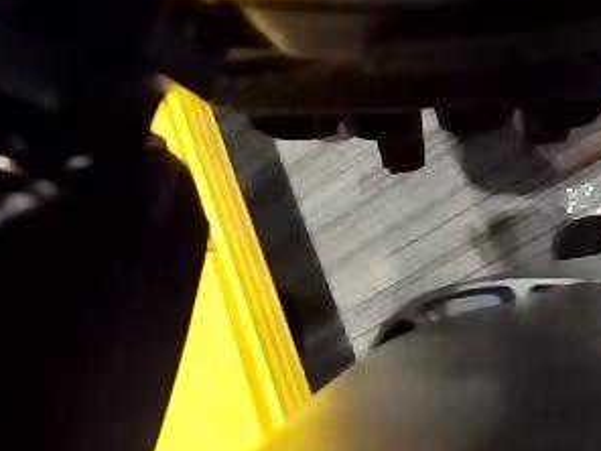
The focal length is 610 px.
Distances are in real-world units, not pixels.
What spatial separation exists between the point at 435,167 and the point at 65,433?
633 millimetres

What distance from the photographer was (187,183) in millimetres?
72

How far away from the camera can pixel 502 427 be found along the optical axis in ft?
0.260

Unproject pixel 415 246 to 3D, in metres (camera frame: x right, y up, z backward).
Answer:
(0.127, -0.026, -0.670)

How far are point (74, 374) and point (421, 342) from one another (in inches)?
2.60

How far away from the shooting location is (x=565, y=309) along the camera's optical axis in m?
0.107

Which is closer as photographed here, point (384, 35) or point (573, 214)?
point (384, 35)

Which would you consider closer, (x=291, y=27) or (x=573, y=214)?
(x=291, y=27)

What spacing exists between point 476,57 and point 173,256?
3.8 centimetres

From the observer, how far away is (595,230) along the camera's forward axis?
1.838 feet

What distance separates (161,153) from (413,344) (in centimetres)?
6.4

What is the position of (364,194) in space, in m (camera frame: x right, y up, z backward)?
(0.074, 0.034, -0.712)

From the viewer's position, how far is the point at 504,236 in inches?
24.13

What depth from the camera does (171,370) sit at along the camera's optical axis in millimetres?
75

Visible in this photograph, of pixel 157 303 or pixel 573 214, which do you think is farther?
pixel 573 214

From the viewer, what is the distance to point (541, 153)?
59.9 cm

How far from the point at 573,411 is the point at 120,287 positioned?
0.199 feet

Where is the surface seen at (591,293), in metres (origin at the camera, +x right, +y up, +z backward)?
(0.057, -0.014, -0.114)

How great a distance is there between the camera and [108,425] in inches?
2.55

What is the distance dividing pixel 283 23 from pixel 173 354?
0.130ft

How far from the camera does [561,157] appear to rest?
586 mm
